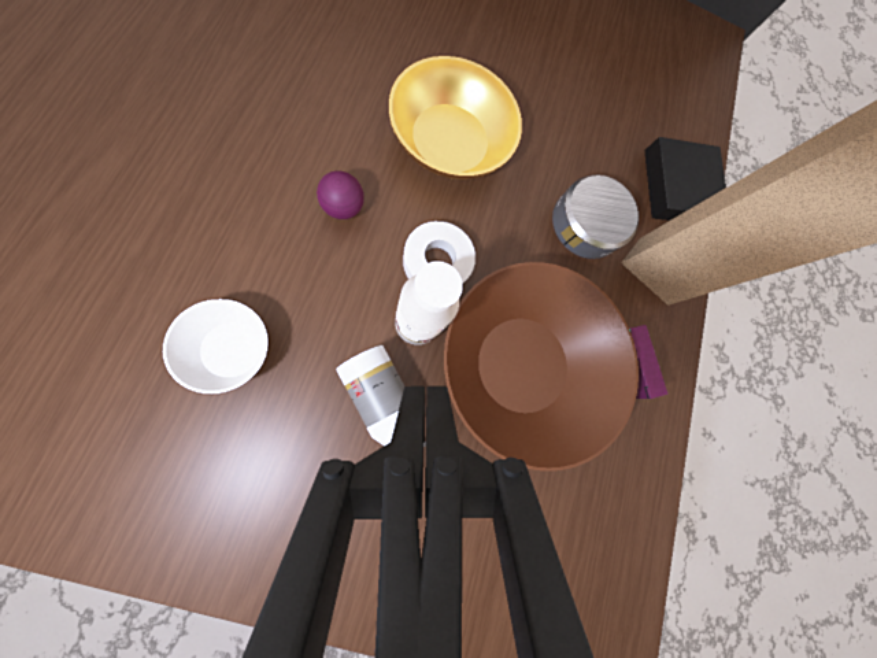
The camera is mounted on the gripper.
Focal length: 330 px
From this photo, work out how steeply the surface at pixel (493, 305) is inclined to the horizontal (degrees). 47
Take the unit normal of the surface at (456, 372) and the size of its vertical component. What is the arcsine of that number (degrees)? 41
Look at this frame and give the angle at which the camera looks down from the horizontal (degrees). 76
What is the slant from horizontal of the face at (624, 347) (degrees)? 50
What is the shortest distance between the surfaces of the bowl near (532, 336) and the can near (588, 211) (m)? 0.051
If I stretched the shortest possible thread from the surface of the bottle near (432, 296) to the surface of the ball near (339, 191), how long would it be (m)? 0.095
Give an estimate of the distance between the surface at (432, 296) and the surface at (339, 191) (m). 0.157
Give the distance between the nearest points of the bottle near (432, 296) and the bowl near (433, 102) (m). 0.121
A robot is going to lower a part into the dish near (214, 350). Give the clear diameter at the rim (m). 0.072
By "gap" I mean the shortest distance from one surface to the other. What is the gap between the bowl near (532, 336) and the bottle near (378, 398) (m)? 0.033
